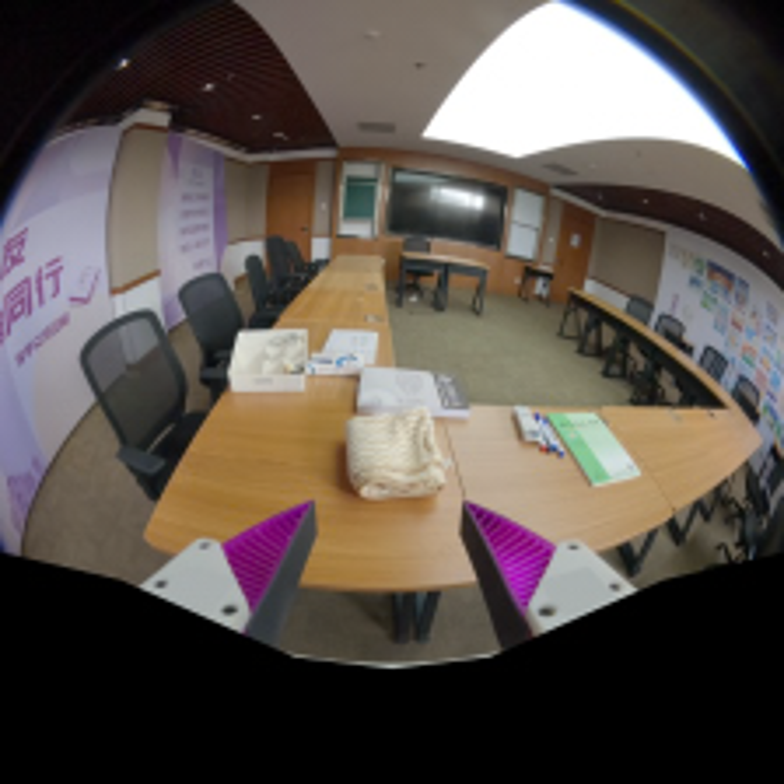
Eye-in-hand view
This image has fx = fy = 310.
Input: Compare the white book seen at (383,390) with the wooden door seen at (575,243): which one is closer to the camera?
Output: white book
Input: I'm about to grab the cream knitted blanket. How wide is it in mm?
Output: 169
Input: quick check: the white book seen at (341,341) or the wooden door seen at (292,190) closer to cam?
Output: white book
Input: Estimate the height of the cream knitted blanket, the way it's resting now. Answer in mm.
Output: 71
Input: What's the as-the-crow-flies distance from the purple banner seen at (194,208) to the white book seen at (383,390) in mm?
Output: 3924
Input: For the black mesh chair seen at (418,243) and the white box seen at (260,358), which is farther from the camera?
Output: black mesh chair
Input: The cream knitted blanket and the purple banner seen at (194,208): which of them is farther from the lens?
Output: purple banner
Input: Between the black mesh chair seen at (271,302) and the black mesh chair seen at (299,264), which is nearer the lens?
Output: black mesh chair seen at (271,302)
